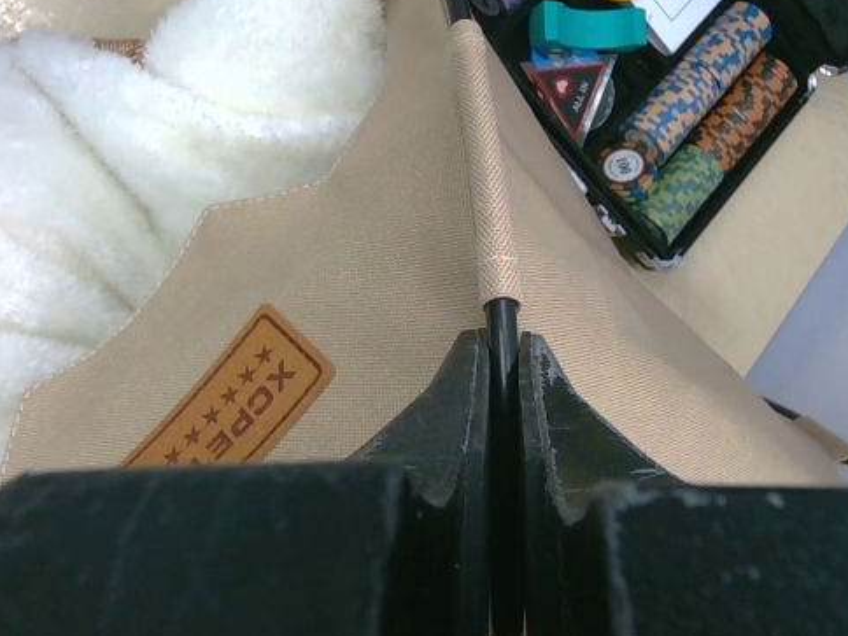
The gripper's remaining advance to be level with the tan fabric at (368, 254) is 1.2 inches.
Relative to the end effector, the tan fabric at (368, 254) falls on the left.
